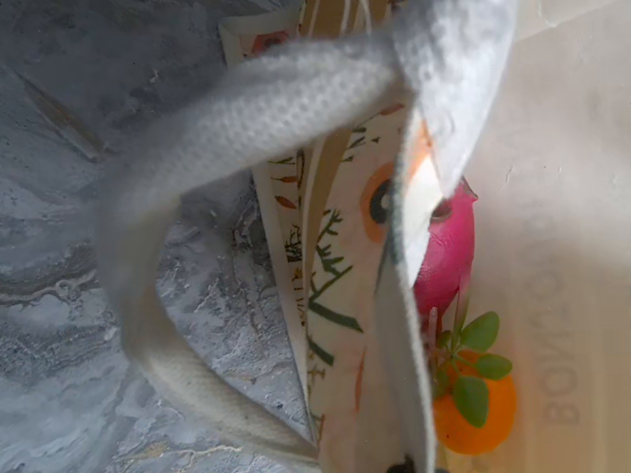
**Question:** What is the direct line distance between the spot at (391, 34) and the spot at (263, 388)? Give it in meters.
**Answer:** 0.266 m

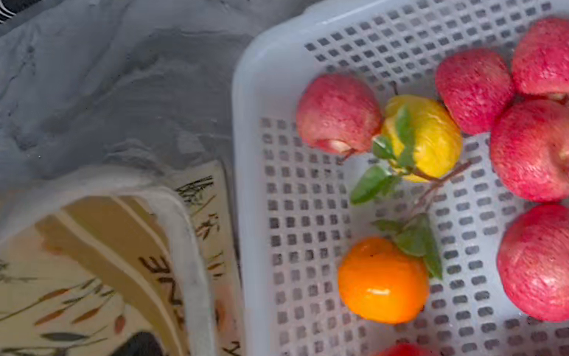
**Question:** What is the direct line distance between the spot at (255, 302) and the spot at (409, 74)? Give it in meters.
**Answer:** 0.177 m

